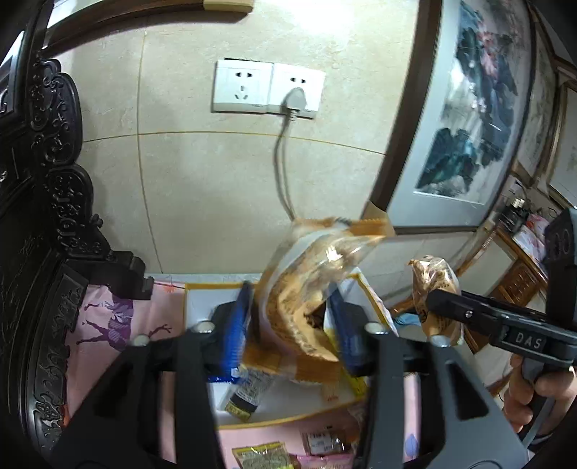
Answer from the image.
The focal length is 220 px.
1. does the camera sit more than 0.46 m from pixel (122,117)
No
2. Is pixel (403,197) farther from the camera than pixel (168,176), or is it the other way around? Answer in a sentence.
As for pixel (403,197) and pixel (168,176), the farther away is pixel (403,197).
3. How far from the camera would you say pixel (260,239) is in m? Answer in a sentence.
Pixel (260,239) appears at a camera distance of 0.482 m.
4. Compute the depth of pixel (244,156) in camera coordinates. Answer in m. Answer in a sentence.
The camera sees pixel (244,156) at a depth of 0.360 m.
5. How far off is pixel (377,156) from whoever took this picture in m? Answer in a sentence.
The distance from the camera to pixel (377,156) is 0.420 m.
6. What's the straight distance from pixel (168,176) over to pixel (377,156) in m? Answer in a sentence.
The actual distance between pixel (168,176) and pixel (377,156) is close to 0.410 m.
